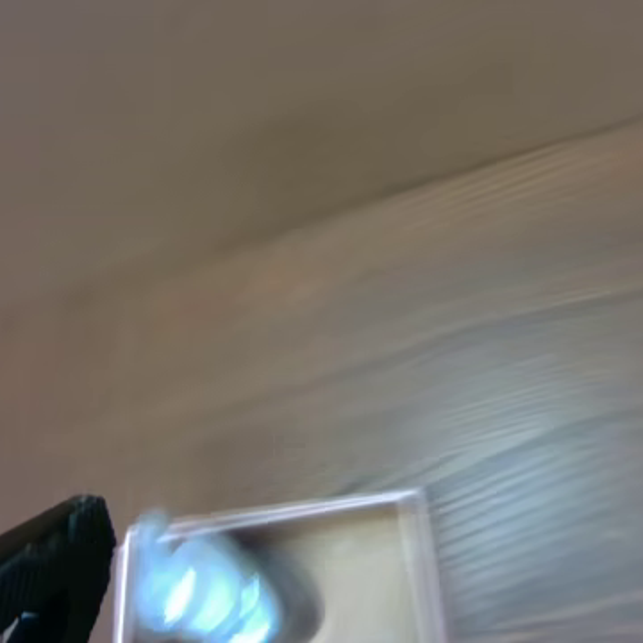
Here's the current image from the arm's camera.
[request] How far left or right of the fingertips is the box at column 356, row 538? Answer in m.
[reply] 0.017 m to the left
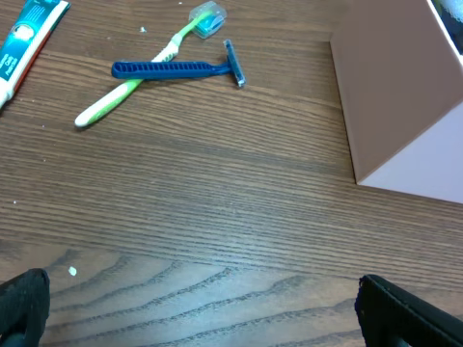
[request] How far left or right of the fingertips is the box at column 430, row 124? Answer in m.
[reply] 0.134 m to the right
